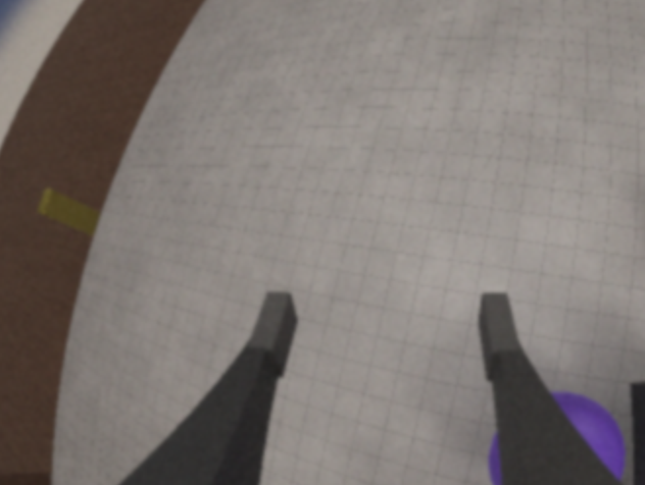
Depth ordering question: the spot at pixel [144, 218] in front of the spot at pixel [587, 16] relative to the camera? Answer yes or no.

No.

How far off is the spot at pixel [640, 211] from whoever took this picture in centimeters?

21.9

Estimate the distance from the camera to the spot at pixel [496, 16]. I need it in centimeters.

31.9

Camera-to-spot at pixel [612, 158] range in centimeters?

23.8

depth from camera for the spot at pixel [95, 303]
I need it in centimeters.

45.3

